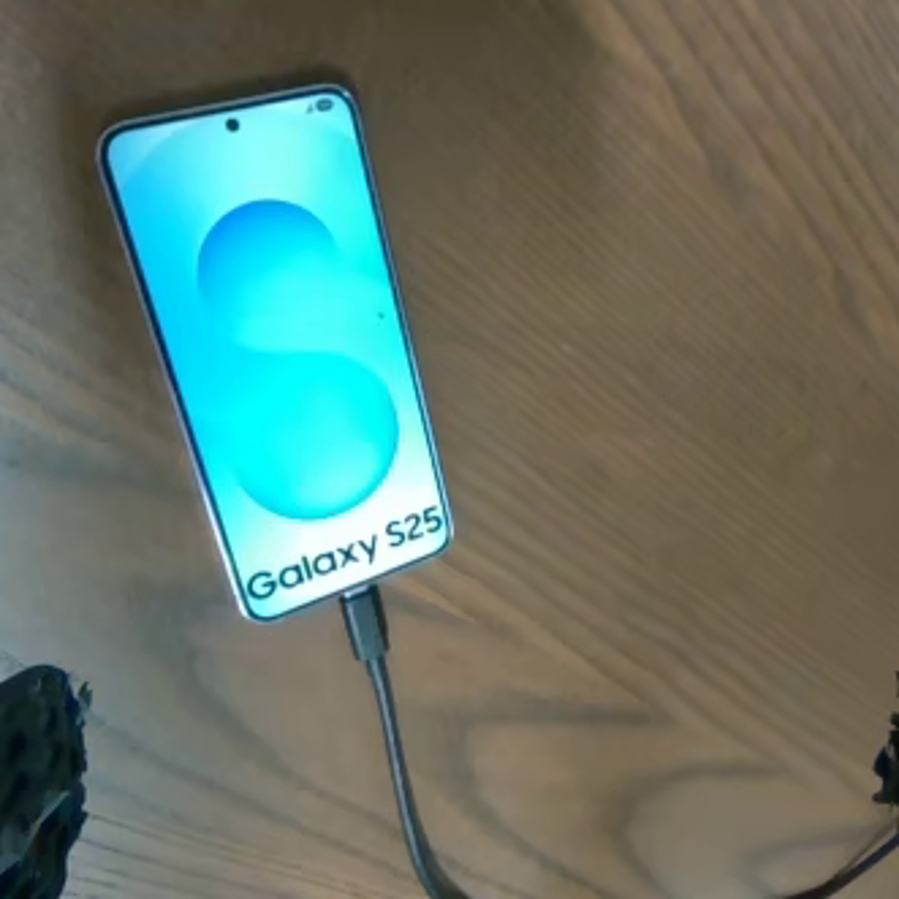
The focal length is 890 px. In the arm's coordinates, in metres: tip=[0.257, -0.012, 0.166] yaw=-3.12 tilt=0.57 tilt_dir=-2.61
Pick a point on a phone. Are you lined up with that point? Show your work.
Phone: pixel (237, 177)
Where the gripper would land: (174, 427)
Offset right in the image ≈ 0.018 m
Offset up in the image ≈ 0.068 m
Image right, in the arm's axes = (cos(yaw), sin(yaw)) = (cos(-3.12), sin(-3.12)) = (-1.000, -0.022)
Image up, in the arm's axes = (-sin(yaw), cos(yaw)) = (0.022, -1.000)
Move = offset right × image right + offset up × image up = 0.018 × (-1.000, -0.022) + 0.068 × (0.022, -1.000) = (-0.017, -0.068) m
Target = tip + move = (0.257, -0.012) + (-0.017, -0.068) = (0.240, -0.080) m
Length of the move = √((-0.017)² + (-0.068)²) = 0.070 m
Lined up (within 0.02 m)? 0.070 ≥ 0.02, so no
